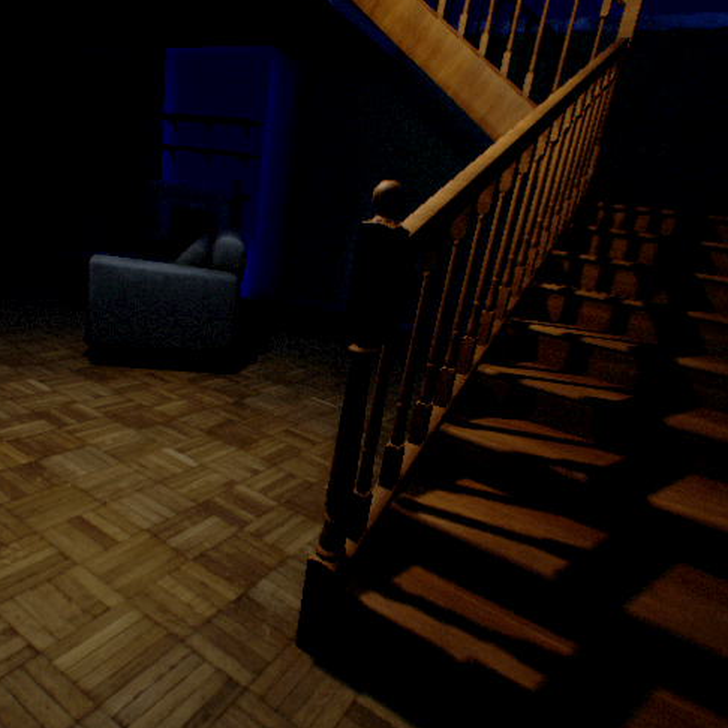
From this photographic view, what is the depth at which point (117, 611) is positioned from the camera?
143 centimetres

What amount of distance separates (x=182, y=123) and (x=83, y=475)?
664cm

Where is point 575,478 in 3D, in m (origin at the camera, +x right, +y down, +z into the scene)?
(0.72, 0.39, 1.61)

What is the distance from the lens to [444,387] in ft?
6.00

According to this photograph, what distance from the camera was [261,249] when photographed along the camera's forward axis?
6999 millimetres

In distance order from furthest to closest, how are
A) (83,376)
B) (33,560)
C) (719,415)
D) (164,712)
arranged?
(83,376), (719,415), (33,560), (164,712)

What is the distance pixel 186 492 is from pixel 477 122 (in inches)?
126

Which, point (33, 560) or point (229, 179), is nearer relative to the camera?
point (33, 560)

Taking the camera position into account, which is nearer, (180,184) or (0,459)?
(0,459)

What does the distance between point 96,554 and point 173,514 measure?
1.07ft

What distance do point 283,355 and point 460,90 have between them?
8.42ft

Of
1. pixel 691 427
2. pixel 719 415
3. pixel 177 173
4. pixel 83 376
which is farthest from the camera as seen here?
pixel 177 173

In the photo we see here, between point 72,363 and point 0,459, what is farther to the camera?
point 72,363

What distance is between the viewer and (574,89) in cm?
219

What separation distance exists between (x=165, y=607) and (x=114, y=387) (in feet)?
6.55

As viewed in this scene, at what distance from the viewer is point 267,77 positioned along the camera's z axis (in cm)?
635

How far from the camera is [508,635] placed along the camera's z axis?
4.38 ft

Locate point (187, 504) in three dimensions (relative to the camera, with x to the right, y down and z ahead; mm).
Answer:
(-744, 597, 2011)

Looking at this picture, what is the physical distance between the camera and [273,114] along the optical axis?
21.4 feet

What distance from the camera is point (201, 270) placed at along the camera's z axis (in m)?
3.43

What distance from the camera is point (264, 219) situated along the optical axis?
22.6ft

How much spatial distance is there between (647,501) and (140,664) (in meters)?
1.58

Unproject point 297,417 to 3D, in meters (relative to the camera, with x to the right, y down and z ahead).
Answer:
(-0.43, 0.35, 3.10)
